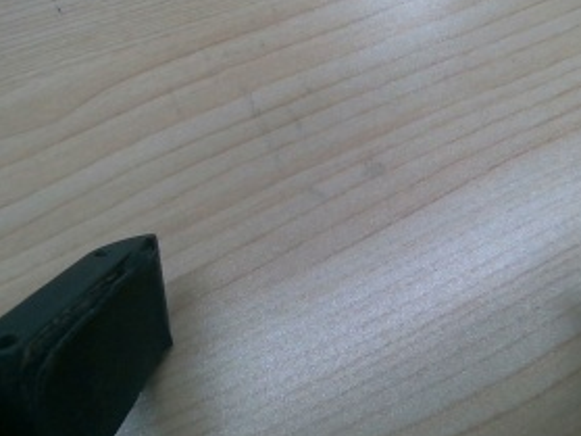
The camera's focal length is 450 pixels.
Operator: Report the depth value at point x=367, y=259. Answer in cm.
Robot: 10.4cm.
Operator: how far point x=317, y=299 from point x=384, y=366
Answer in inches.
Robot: 0.8in.
